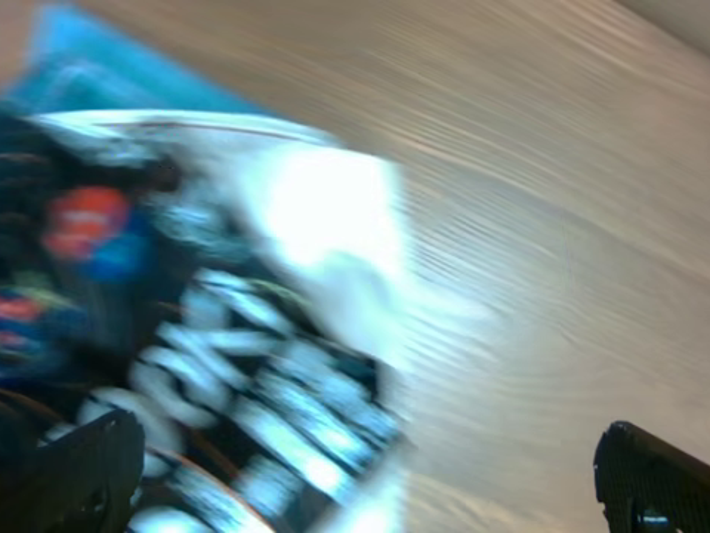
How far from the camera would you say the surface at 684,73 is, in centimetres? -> It's about 36.4 centimetres away.
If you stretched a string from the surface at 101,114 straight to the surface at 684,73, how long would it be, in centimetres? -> roughly 40.8 centimetres
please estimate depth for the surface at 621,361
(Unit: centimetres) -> 34.8 centimetres, roughly.
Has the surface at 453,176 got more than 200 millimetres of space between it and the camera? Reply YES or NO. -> YES.
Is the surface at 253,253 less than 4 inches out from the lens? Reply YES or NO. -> NO.
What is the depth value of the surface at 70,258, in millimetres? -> Maybe 203 millimetres.
